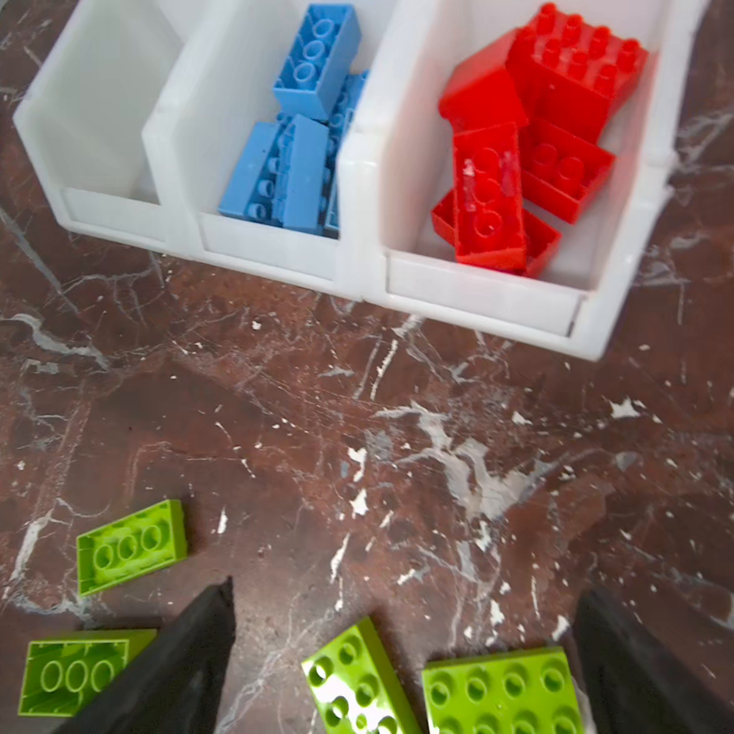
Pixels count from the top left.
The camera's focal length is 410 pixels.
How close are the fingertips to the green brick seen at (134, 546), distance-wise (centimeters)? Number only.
21.0

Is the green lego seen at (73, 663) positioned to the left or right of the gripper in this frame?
left

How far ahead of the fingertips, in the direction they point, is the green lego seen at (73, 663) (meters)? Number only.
0.068

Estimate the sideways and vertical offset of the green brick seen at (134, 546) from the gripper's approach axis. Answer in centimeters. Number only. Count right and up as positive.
-14.8, -10.2

